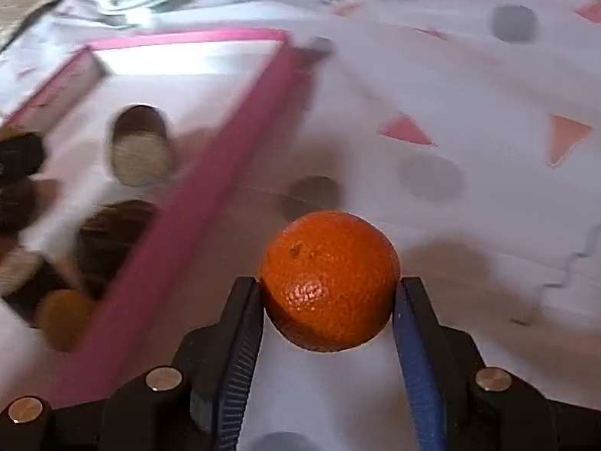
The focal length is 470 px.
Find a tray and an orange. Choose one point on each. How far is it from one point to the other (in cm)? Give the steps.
Tray: at (211, 94), depth: about 28.8 cm
Orange: at (330, 273), depth: about 11.1 cm
Gap across the image: about 10.1 cm
Depth gap = 28.8 - 11.1 = 17.7 cm
Distance = sqrt(gap across the image^2 + depth gap^2) = sqrt(10.1^2 + 17.7^2) = 20.4 cm
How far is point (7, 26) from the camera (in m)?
0.511
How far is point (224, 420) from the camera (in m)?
0.073
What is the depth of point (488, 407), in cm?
7.1
